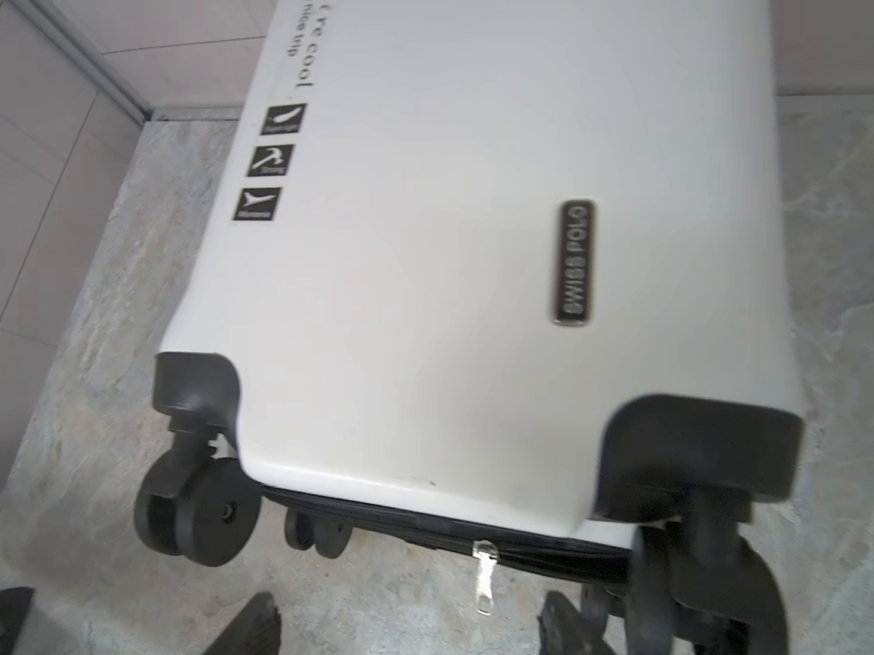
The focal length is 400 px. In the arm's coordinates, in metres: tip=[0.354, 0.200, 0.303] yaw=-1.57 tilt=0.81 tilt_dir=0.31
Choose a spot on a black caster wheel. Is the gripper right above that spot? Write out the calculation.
Black caster wheel: pixel (302, 533)
Where the gripper would land: (477, 554)
Offset right in the image ≈ -0.163 m
Offset up in the image ≈ 0.008 m
Image right, in the arm's axes = (cos(yaw), sin(yaw)) = (cos(-1.57), sin(-1.57)) = (0.001, -1.000)
Image up, in the arm's axes = (-sin(yaw), cos(yaw)) = (1.000, 0.001)
Move = offset right * image right + offset up * image up = -0.163 * (0.001, -1.000) + 0.008 * (1.000, 0.001) = (0.008, 0.163) m
Target = tip + move = (0.354, 0.200) + (0.008, 0.163) = (0.362, 0.363) m
Length of the move = sqrt(0.008^2 + 0.163^2) = 0.163 m
Lined up (within 0.02 m)? 0.163 >= 0.02, so no
